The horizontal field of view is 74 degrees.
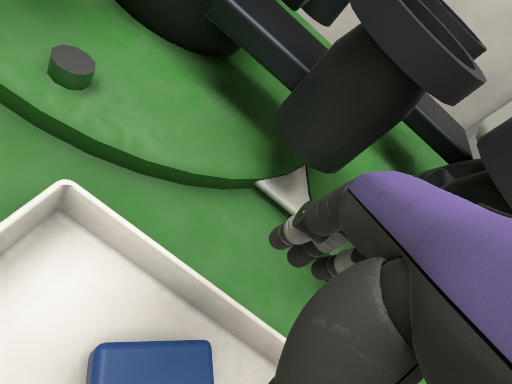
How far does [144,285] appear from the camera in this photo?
300 mm

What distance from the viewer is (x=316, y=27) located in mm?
3153

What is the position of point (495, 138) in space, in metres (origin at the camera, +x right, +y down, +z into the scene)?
(0.190, -0.043, 0.271)

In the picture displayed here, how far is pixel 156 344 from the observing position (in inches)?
9.97

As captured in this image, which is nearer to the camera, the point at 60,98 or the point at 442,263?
the point at 442,263

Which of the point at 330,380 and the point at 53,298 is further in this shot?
the point at 53,298

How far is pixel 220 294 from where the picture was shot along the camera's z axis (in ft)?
0.942

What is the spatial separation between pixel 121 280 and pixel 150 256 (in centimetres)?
3.4

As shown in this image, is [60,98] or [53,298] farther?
[60,98]

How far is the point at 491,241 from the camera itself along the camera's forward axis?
0.063 m

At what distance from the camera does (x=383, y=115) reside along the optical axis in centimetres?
33.1

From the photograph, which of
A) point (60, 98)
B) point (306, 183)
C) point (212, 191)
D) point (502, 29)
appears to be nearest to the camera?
point (60, 98)

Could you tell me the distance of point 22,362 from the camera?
0.226 meters

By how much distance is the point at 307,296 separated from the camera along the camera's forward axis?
0.410 m

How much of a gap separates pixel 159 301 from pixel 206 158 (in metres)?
0.164

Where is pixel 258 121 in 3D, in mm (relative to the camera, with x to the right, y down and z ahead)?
(4, -101, 491)

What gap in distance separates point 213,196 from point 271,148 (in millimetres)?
116

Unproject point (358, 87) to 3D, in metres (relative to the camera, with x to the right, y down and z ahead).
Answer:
(0.096, -0.098, 0.319)

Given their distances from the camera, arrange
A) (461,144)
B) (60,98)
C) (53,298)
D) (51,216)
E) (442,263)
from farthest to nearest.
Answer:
1. (461,144)
2. (60,98)
3. (51,216)
4. (53,298)
5. (442,263)

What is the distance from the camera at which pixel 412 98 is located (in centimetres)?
32.6

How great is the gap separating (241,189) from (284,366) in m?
0.361

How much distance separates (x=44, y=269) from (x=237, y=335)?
0.564 ft

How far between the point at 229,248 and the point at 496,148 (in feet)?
0.867
